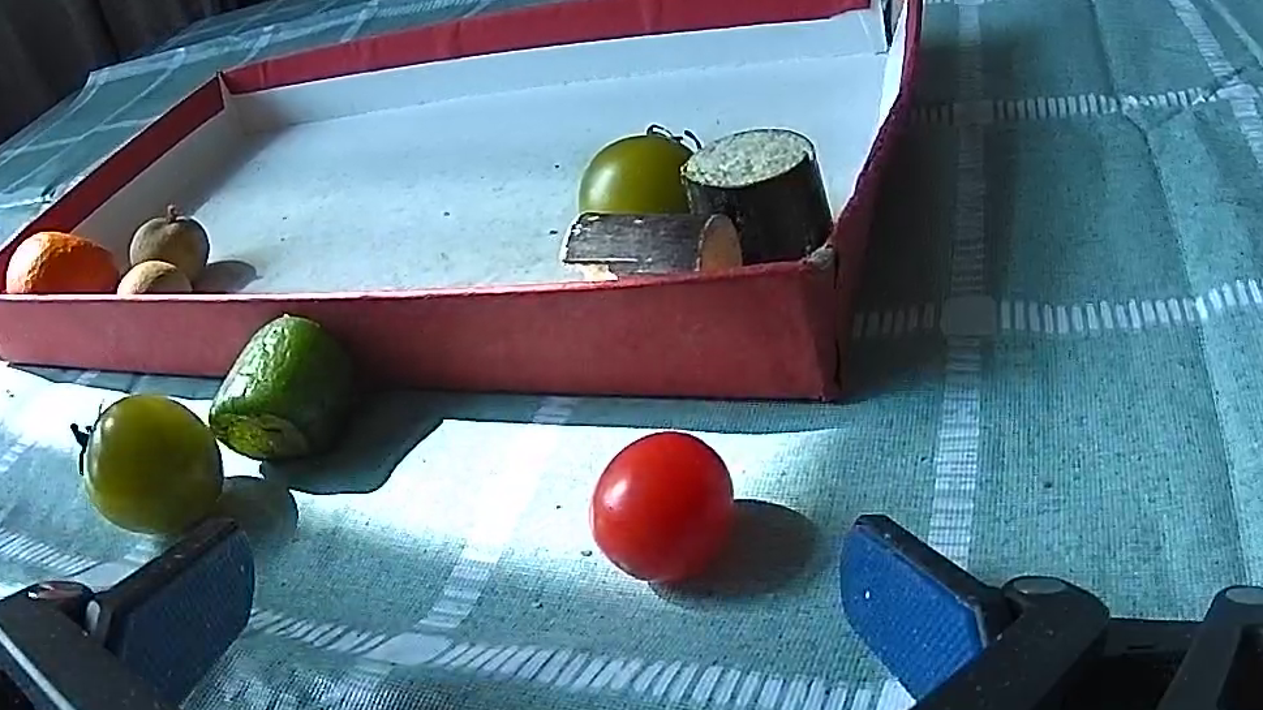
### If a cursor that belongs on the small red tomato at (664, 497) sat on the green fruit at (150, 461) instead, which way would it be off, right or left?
left

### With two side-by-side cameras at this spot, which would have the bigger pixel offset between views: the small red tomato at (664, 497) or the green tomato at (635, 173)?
the small red tomato

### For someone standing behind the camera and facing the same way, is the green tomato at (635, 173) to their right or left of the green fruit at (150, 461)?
right

